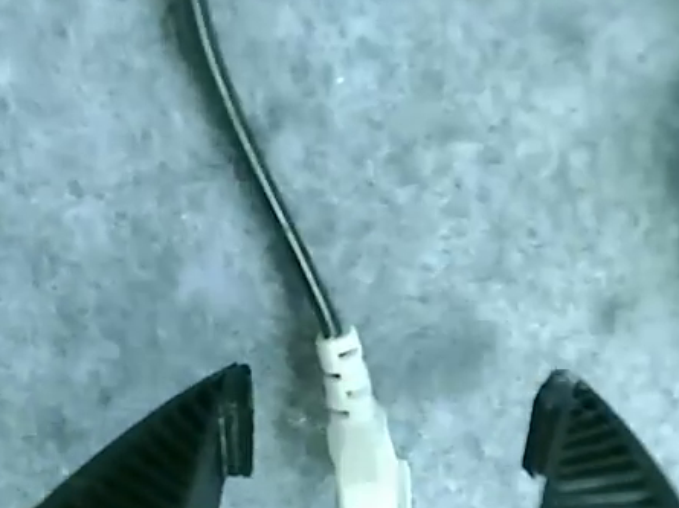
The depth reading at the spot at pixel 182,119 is 11 cm.
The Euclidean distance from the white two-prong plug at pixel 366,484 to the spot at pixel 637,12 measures 9 cm.
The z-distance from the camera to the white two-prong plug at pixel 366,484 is 13 cm.
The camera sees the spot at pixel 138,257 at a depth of 12 cm.
